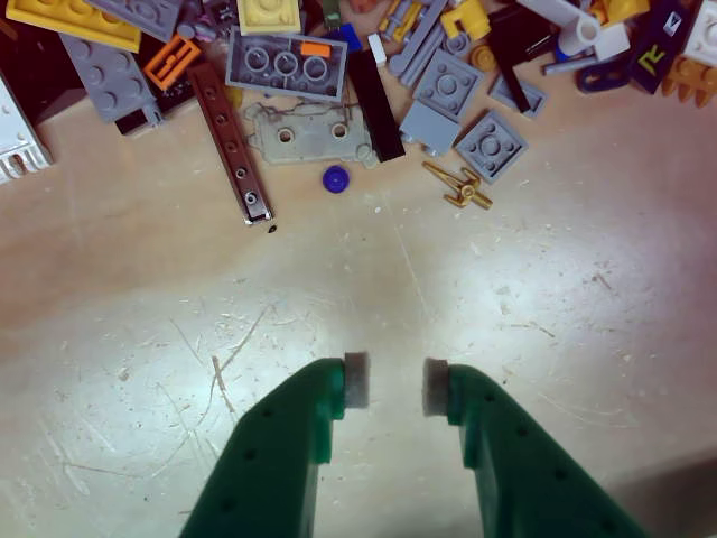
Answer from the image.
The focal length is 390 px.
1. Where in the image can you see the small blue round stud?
(336, 177)
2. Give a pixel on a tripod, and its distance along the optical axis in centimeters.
I don't see a tripod.
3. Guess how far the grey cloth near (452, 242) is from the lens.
There isn't a grey cloth in this view.
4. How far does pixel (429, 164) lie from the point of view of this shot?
12.3 centimetres.
